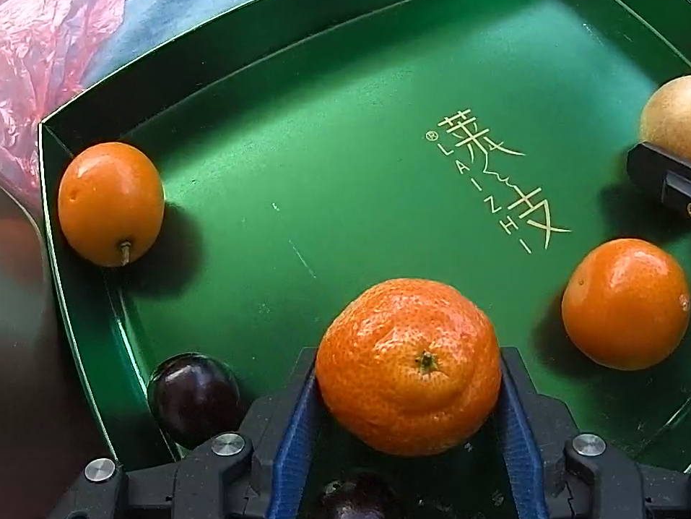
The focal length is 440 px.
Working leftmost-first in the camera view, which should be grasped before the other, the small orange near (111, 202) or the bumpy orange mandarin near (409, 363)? The small orange
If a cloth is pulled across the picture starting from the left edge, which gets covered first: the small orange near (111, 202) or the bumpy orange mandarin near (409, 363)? The small orange
